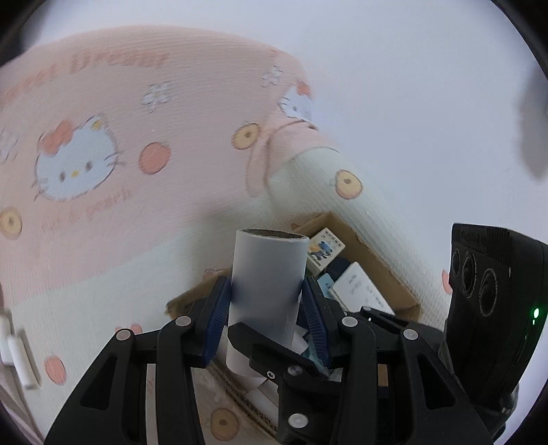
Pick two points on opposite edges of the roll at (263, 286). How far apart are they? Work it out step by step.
Physical size ~ 4.0 cm
Edges: (231, 282), (300, 292)
Apparent size = sqrt((300 - 231)**2 + (292 - 282)**2) = 70 px
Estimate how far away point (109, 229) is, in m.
0.34
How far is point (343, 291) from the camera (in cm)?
29.4
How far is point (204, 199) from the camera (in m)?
0.48
